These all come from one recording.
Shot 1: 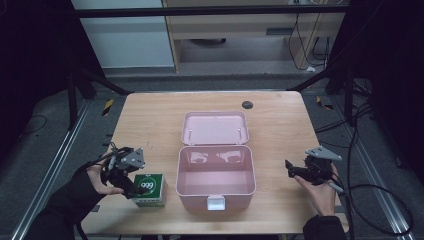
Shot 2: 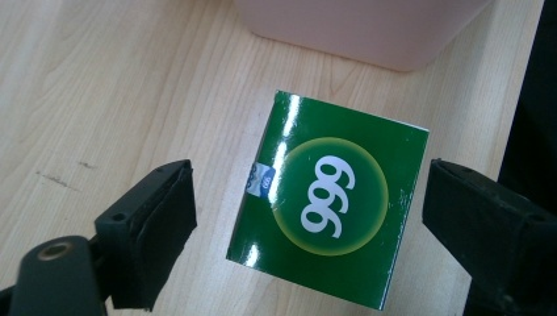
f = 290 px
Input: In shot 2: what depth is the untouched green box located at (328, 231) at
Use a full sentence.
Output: From where the picture was taken, the untouched green box located at (328, 231) is about 12.9 centimetres away.
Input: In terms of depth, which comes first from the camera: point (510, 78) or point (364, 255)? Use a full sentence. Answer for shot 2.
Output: Point (510, 78) and point (364, 255) differ in depth, and the closer of them is point (364, 255).
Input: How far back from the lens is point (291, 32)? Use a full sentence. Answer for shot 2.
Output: Looking through the camera, point (291, 32) is about 20.0 centimetres away.
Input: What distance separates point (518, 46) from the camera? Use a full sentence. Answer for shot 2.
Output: The depth of point (518, 46) is 20.3 centimetres.
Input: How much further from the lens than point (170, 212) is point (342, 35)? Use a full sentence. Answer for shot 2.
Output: Taking point (170, 212) as the reference, point (342, 35) is farther away by 10.5 centimetres.
